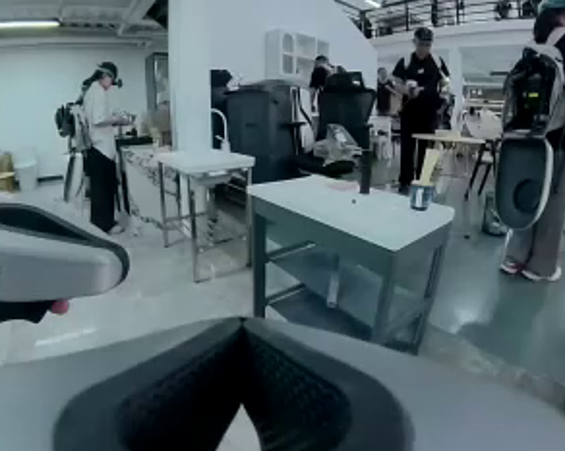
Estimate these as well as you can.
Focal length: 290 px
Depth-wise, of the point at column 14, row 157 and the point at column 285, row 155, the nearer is the point at column 285, row 155.
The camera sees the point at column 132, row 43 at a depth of 430 centimeters.
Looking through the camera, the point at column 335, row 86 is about 228 centimeters away.
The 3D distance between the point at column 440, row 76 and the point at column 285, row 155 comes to 148 centimeters.
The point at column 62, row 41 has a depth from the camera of 355 centimeters.
